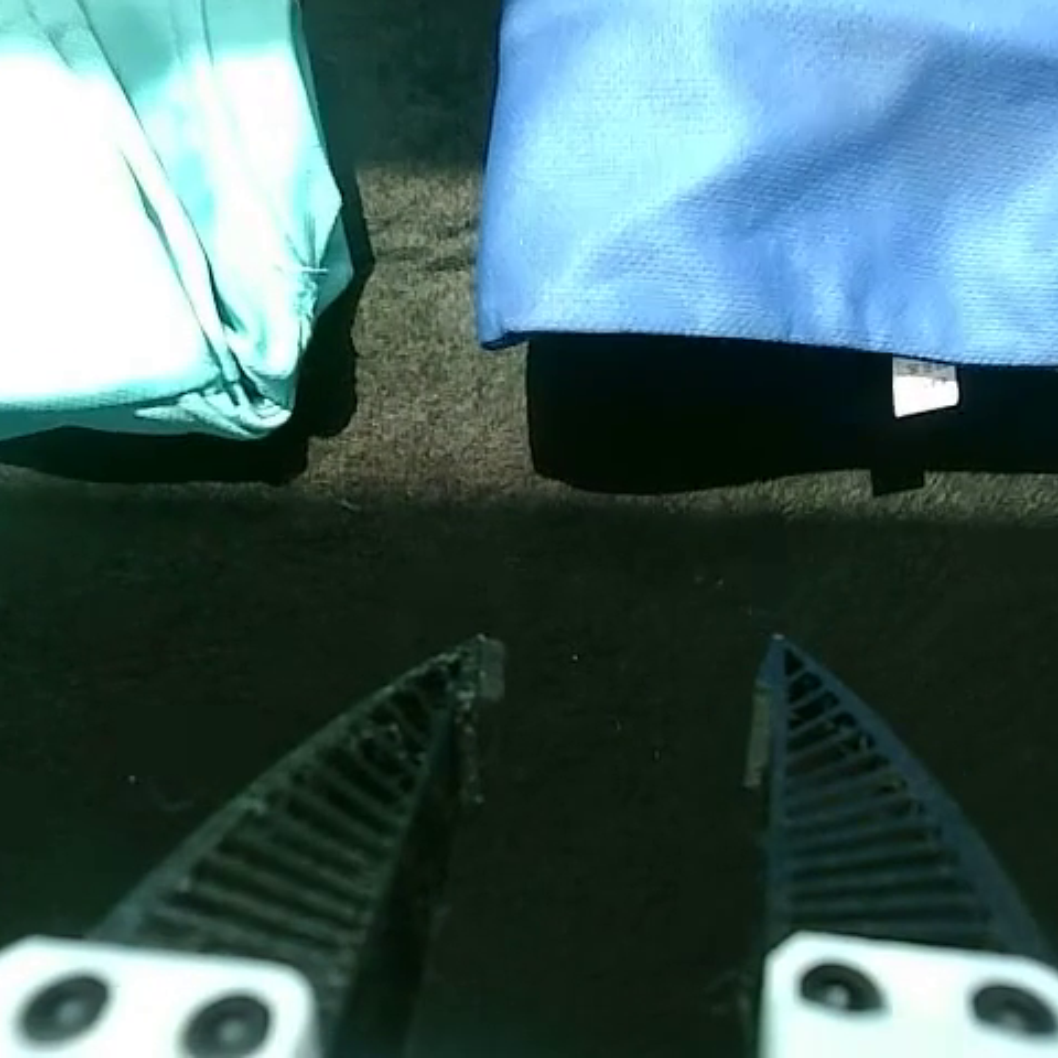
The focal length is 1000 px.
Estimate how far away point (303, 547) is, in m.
0.244
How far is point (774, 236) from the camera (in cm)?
19.2
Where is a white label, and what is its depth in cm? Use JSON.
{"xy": [920, 389], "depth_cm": 21.5}
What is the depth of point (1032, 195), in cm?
19.6
